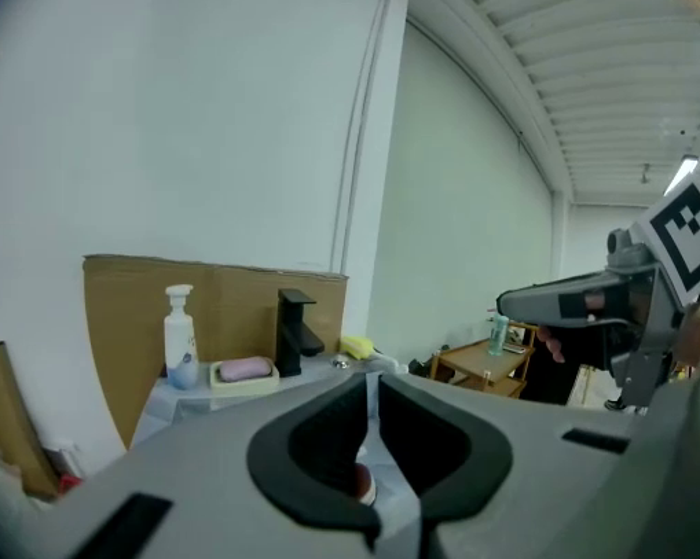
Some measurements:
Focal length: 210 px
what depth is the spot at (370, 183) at 56.1 centimetres
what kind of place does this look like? it looks like an indoor space with pale walls and a ribbed white ceiling.
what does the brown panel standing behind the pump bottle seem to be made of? it looks like it's made of cardboard.
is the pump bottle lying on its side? no, it's standing upright.
